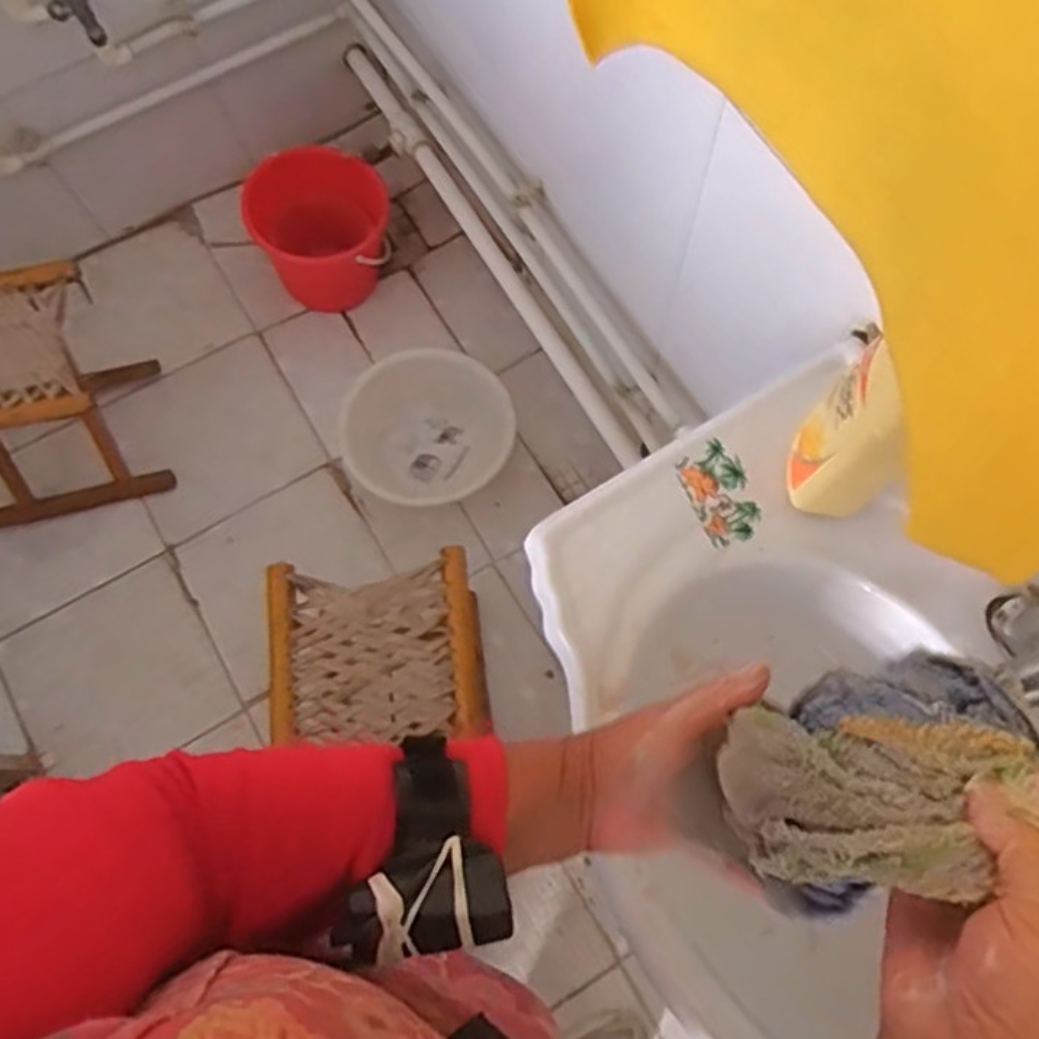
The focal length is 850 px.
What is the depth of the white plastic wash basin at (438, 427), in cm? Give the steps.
Opposite edges: (336, 427), (517, 427)
Physical size ≈ 31.3 cm
Size in the image = 517 − 336 = 181 px
Depth = focal length × physical size / size in the image = 850 × 31.3 / 181 = 147.0 cm
